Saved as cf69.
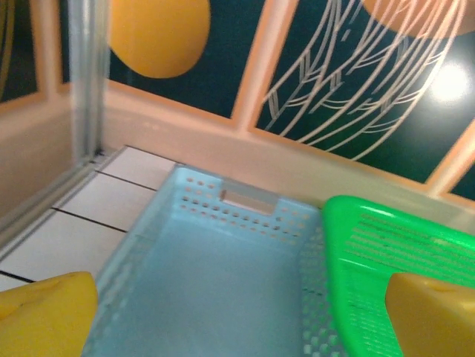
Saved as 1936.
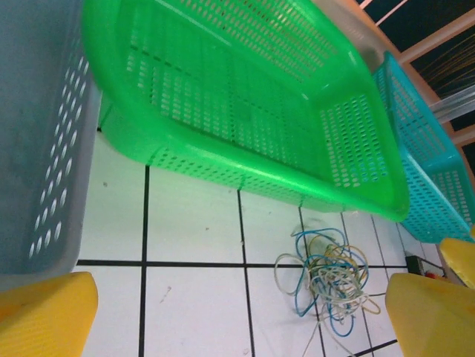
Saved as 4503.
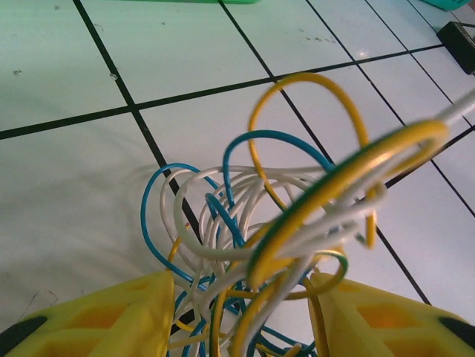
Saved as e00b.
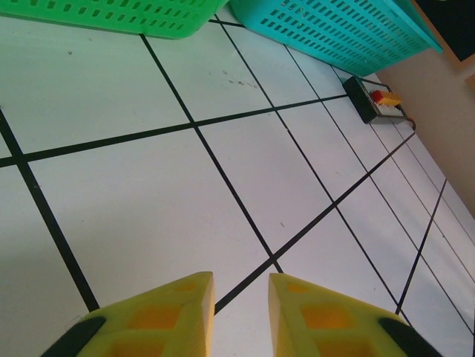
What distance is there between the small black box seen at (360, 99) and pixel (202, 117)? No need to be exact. Roughly 28 centimetres in a straight line.
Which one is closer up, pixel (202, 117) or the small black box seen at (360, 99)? I'd say pixel (202, 117).
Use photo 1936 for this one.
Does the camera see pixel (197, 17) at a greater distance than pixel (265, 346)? Yes.
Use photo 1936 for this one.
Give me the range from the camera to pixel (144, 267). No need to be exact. Estimated at 21 centimetres.
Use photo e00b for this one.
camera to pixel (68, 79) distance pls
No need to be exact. Maybe 15 centimetres.
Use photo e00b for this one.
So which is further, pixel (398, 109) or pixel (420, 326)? The farther one is pixel (398, 109).
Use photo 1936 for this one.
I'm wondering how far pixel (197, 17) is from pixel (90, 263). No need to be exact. It's about 29 centimetres.
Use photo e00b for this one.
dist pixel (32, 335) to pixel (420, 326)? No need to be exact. Around 28 centimetres, point to point.
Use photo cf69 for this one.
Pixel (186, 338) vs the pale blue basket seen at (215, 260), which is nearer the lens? Pixel (186, 338) is in front.
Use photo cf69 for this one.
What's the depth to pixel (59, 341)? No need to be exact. The camera is 8 centimetres from pixel (59, 341).
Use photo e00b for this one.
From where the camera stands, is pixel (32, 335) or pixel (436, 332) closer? Pixel (32, 335) is nearer.
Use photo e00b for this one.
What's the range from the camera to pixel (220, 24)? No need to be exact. Depth: 28 centimetres.
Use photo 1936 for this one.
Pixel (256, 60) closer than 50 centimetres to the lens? Yes.
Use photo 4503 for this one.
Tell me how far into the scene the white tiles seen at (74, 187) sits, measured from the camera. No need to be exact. Around 12 centimetres.
